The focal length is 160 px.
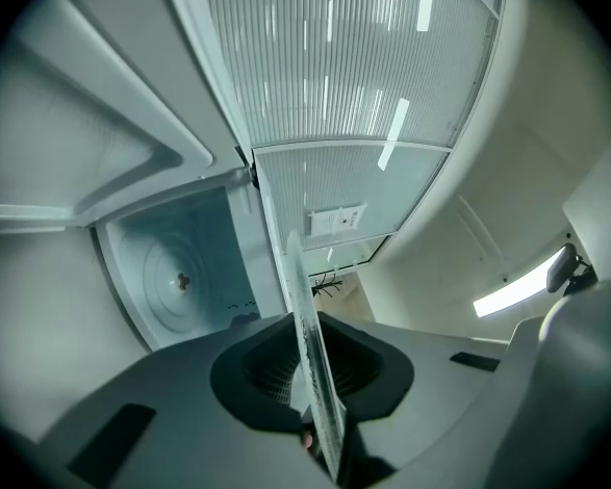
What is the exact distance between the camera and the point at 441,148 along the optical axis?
81.9 cm

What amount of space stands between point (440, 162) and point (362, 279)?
1.949 meters

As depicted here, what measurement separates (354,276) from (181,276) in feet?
8.565

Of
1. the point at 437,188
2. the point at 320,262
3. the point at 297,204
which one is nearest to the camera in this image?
the point at 297,204

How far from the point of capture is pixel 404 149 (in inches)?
32.07

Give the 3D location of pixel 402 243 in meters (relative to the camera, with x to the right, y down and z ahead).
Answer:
(1.415, 0.003, 2.098)

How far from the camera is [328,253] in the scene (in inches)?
73.57

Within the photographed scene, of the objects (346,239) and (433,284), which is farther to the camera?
(433,284)

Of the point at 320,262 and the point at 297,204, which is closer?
the point at 297,204

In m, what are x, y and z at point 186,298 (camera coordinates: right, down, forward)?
(-0.248, 0.115, 0.277)

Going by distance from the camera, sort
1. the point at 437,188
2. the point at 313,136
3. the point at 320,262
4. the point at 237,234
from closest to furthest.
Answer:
the point at 237,234 → the point at 313,136 → the point at 437,188 → the point at 320,262

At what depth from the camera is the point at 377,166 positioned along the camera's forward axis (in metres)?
0.906

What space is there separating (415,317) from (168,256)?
3.012m

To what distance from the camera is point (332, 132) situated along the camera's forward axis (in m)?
0.667

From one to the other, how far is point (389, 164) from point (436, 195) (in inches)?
34.70

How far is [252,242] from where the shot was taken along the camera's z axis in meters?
0.148

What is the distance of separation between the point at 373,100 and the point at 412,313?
2.809 meters

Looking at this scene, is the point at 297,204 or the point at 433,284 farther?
the point at 433,284

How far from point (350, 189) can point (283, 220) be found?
0.521 metres

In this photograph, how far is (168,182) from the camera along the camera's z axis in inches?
3.90

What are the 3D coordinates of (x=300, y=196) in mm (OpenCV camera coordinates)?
(-33, -312, 983)

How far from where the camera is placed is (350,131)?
2.215 ft

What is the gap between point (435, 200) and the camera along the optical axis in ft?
4.525
